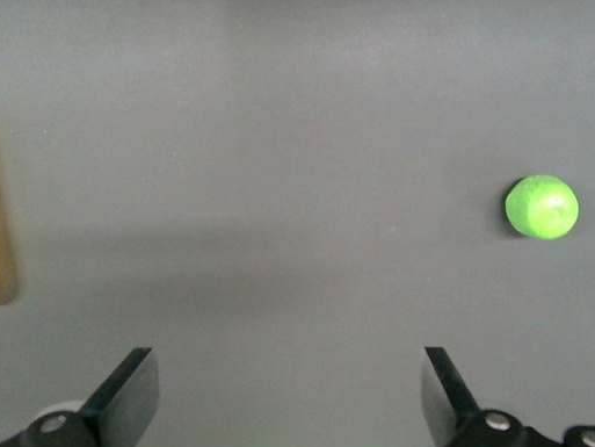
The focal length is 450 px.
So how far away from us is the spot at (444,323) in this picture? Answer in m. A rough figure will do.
0.60
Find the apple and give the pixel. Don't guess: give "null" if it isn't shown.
(543,207)
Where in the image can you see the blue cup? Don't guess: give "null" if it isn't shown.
null
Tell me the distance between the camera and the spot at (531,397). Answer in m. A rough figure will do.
0.62
